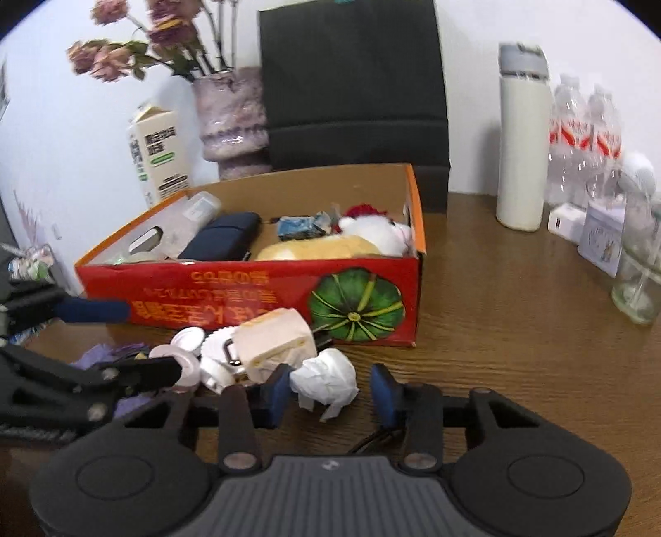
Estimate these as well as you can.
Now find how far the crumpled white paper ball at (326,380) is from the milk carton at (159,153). 430 millimetres
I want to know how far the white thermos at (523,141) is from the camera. 261 millimetres
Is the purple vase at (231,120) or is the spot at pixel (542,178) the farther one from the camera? the purple vase at (231,120)
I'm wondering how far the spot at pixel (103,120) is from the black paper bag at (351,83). 748 millimetres
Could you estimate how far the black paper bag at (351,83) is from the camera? 324 millimetres
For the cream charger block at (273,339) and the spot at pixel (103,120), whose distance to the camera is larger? the spot at pixel (103,120)
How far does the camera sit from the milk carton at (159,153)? 378 millimetres
